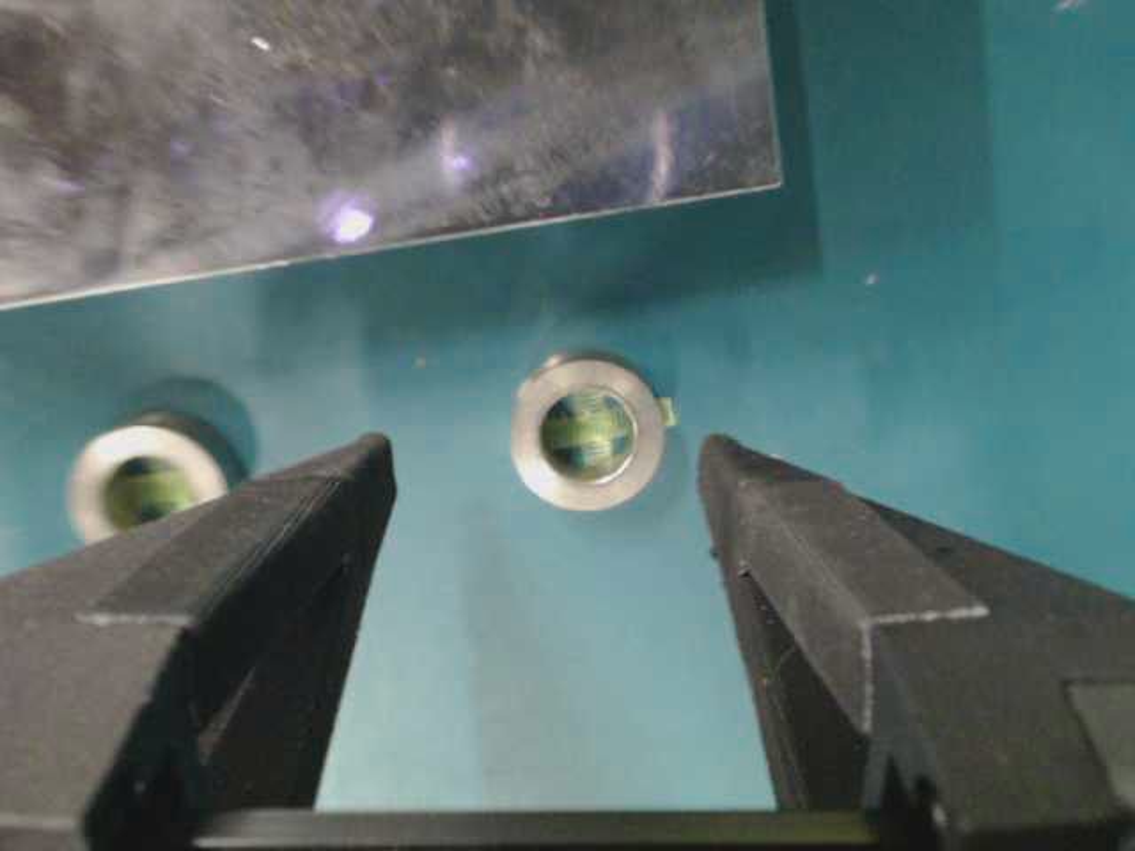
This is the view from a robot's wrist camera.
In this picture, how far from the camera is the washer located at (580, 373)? Depth: 18.3 cm.
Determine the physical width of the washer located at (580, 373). 2.5 cm
